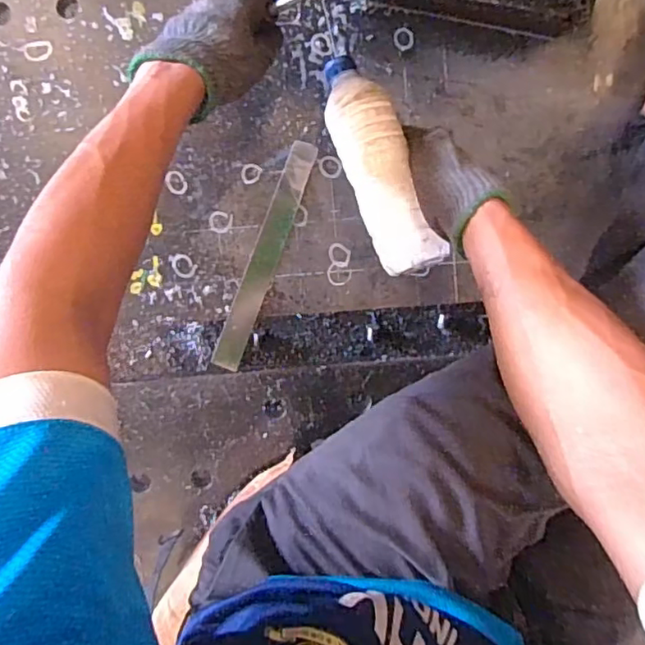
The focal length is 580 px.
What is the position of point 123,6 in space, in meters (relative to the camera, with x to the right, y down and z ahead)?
(-0.226, -0.360, 0.605)

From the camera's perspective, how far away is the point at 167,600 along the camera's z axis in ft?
2.10

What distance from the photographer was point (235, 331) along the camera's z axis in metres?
0.68

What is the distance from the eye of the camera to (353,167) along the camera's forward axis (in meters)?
0.54

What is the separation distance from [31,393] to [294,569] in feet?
0.88

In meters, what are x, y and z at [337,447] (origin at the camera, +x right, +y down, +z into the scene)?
(0.010, 0.097, 0.474)

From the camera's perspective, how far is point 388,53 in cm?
63.8

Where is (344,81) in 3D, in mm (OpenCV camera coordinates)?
(21, -239, 554)

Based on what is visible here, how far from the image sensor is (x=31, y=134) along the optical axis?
62.6 cm

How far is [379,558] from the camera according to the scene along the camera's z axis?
438mm

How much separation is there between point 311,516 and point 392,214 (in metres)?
0.27

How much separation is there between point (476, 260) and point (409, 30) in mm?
322

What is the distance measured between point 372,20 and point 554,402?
469 mm

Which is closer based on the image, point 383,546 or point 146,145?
point 146,145

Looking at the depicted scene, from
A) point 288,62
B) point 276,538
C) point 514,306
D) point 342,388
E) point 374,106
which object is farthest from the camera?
point 342,388

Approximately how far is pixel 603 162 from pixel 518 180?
0.321 feet

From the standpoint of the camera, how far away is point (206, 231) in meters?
0.66

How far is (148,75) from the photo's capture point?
0.41 m

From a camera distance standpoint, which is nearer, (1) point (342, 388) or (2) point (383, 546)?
(2) point (383, 546)

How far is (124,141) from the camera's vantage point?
0.36 meters

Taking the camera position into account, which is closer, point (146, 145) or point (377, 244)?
point (146, 145)

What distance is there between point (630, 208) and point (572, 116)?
0.15 metres

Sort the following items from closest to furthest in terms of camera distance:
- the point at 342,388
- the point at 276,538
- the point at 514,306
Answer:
the point at 514,306 → the point at 276,538 → the point at 342,388
